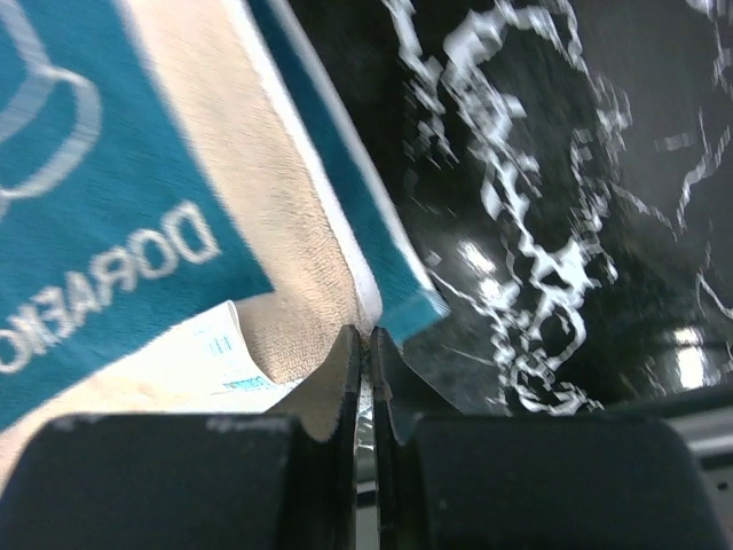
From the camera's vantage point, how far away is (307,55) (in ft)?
0.632

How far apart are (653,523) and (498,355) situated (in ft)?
0.754

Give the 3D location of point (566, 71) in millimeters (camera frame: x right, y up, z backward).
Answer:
(83, 88, -188)

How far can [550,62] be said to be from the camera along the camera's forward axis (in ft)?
0.615

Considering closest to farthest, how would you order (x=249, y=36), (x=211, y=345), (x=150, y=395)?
(x=249, y=36) < (x=211, y=345) < (x=150, y=395)

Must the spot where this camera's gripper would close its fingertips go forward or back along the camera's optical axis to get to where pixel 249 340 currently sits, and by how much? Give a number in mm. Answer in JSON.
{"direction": "forward", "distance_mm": 33}

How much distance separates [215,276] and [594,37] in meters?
0.183

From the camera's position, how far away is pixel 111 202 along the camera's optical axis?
183mm

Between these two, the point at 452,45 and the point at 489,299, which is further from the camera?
the point at 489,299

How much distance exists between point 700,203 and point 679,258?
0.028 metres

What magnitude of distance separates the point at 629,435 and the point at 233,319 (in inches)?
6.17

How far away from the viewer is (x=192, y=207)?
177 mm

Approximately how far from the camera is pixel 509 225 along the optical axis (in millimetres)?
219

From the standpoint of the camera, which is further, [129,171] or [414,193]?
[414,193]

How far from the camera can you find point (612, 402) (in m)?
0.257

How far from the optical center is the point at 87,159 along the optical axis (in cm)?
17.9

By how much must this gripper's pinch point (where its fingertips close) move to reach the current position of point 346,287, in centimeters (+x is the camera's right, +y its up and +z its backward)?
(-0.7, 1.7, -1.0)

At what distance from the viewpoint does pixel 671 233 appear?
0.697ft

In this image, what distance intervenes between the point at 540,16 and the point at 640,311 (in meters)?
0.151

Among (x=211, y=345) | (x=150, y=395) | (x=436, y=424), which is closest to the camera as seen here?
(x=436, y=424)

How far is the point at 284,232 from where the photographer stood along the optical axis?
167 mm

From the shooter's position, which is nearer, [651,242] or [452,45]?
[452,45]

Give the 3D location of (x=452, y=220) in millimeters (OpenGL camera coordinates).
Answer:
(40, 29, -221)

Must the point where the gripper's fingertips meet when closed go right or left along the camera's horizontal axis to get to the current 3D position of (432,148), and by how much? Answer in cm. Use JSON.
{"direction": "right", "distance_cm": 3.0}

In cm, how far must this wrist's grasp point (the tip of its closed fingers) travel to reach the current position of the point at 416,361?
11.6

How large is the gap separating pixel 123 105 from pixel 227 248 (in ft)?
0.219

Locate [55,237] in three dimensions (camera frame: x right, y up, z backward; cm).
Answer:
(-13.7, 1.8, -19.3)
